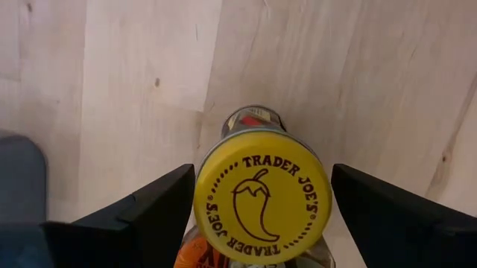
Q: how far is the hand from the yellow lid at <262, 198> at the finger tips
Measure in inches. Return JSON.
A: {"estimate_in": 1.2}
